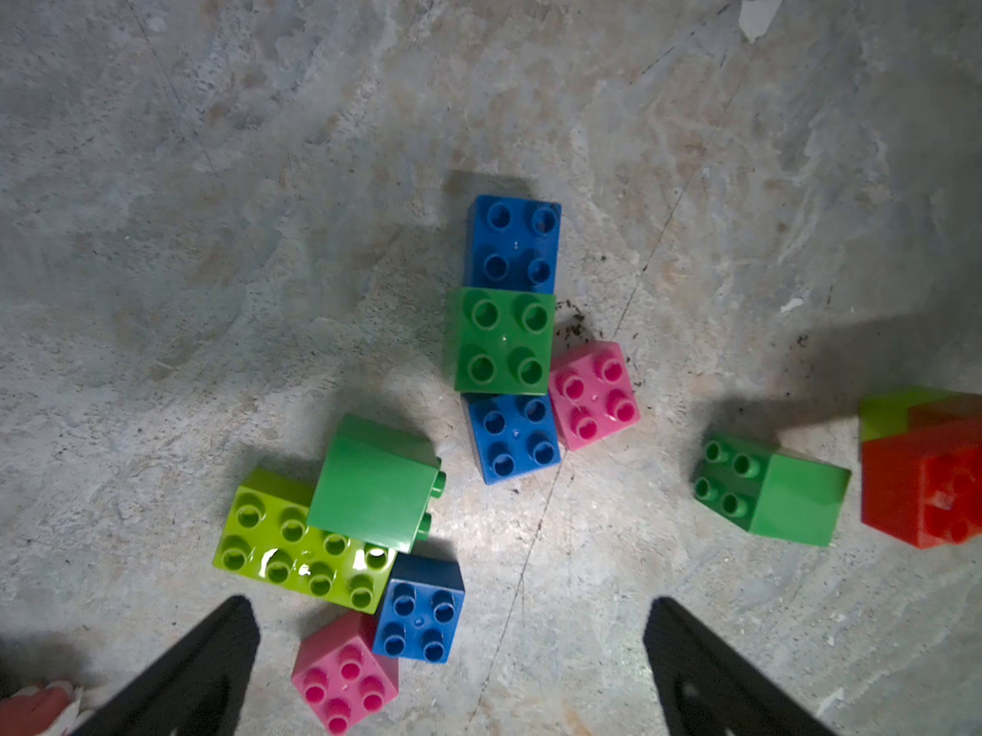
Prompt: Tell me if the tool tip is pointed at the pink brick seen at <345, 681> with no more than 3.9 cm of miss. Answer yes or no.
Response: no

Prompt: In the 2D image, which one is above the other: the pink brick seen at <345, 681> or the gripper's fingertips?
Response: In the 2D image, the gripper's fingertips are above the pink brick seen at <345, 681>.

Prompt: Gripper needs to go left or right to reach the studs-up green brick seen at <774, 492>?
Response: The studs-up green brick seen at <774, 492>? right.

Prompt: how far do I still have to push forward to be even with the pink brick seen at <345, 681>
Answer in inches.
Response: Approximately 1.2 in.

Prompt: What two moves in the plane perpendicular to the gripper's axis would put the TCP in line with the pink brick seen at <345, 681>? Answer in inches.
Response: Shift 1.6 in to the left and 3.3 in down.

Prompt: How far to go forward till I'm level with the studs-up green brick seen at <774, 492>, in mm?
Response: 66 mm or so.

